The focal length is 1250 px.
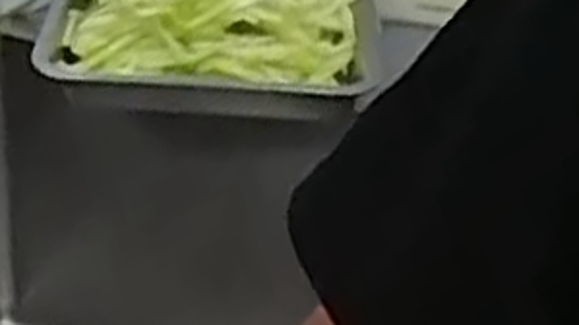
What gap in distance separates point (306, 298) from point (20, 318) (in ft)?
0.99

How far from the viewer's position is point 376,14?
1.16 metres

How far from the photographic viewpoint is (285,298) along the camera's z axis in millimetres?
1318

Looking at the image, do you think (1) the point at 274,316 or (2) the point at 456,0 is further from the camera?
(1) the point at 274,316

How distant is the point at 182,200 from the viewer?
1.23 meters

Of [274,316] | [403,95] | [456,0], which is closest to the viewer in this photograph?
[403,95]

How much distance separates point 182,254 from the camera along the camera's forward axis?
128.2 centimetres

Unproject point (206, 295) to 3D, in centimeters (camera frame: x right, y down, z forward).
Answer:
(-8.8, 14.1, 132.2)

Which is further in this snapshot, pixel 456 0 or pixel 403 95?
pixel 456 0

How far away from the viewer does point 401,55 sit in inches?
44.51

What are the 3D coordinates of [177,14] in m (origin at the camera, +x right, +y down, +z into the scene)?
(-0.096, -0.127, 1.071)

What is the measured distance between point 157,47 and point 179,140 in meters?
0.14

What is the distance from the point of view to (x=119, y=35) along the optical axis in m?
1.06

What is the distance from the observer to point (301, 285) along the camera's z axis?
1304mm

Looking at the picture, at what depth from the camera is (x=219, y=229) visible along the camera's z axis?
1.26 metres

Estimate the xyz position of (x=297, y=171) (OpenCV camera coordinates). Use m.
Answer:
(0.008, 0.009, 1.245)

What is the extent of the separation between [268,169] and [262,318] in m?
0.20

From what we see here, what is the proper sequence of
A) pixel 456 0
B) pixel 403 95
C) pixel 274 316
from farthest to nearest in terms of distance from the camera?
pixel 274 316 > pixel 456 0 > pixel 403 95

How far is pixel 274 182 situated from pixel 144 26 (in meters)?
0.24

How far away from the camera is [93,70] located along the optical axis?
1045 millimetres

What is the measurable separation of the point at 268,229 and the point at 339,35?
24.1cm

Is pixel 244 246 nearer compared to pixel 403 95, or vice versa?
pixel 403 95

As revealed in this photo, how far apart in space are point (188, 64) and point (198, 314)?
0.38 metres
